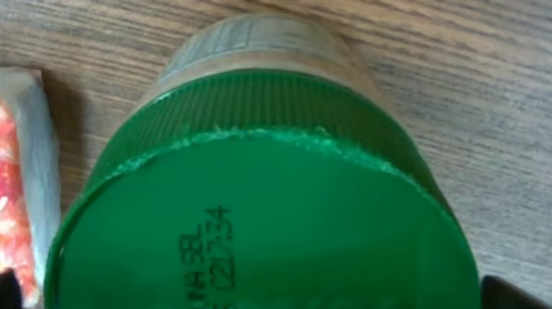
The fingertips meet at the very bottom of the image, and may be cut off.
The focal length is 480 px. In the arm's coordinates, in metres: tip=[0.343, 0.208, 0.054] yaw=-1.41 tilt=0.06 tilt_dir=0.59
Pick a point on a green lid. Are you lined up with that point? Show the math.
Green lid: at (262, 269)
Going straight down, the gripper lands at: (245, 299)
Error right in the image ≈ 0.003 m
Error up in the image ≈ 0.023 m
Image right, in the arm's axes = (cos(yaw), sin(yaw)) = (cos(-1.41), sin(-1.41)) = (0.160, -0.987)
Image up, in the arm's axes = (-sin(yaw), cos(yaw)) = (0.987, 0.160)
Move = error right * image right + error up * image up = 0.003 * (0.160, -0.987) + 0.023 * (0.987, 0.160) = (0.023, 0.001) m
Target = tip + move = (0.343, 0.208) + (0.023, 0.001) = (0.366, 0.209) m
Distance to move = sqrt(0.023^2 + 0.001^2) = 0.023 m
Lined up (within 0.02 m)? 0.023 >= 0.02, so no
